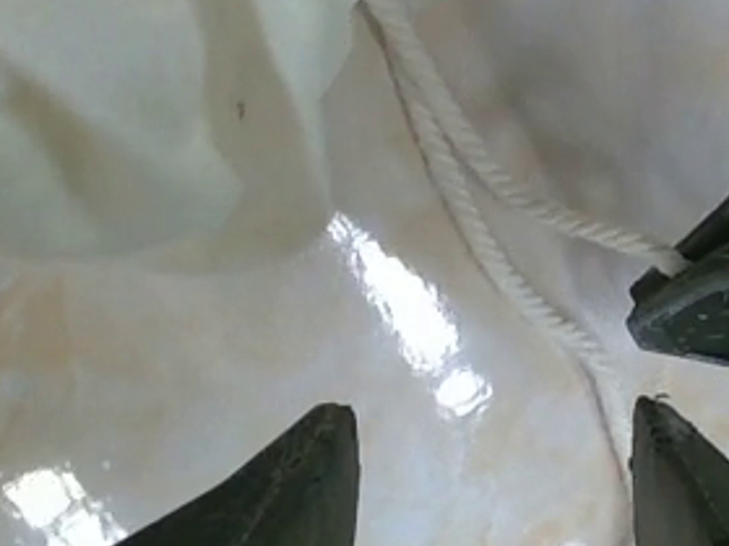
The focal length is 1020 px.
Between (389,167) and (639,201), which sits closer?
(389,167)

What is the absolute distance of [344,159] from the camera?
236 mm

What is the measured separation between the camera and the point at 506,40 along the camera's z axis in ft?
0.819

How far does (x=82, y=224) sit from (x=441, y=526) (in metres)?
0.164

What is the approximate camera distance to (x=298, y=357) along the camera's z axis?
23.6 cm

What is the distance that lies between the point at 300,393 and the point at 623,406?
9.4 cm

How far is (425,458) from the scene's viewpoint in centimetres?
25.1

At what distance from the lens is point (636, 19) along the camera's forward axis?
0.264 m

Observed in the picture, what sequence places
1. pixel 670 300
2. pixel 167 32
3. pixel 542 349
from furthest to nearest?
pixel 542 349 → pixel 670 300 → pixel 167 32

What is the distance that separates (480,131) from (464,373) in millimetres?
60

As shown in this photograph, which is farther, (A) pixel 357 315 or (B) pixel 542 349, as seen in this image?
(B) pixel 542 349

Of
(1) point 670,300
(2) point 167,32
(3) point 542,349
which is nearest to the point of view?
(2) point 167,32

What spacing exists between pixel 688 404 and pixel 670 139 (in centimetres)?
7.6

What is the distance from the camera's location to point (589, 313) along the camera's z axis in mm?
267

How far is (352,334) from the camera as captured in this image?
9.47 inches

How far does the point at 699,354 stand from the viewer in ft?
0.771

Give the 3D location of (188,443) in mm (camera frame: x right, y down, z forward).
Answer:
(-38, 37, 228)

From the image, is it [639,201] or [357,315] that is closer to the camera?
[357,315]

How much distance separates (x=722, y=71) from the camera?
27.7cm

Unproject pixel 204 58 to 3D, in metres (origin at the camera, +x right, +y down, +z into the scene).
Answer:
(-0.017, -0.023, 0.110)

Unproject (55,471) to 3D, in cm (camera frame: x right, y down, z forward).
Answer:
(-6.3, 4.1, 21.8)

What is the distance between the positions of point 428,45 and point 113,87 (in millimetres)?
148

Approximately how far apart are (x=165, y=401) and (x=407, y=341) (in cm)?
5.8
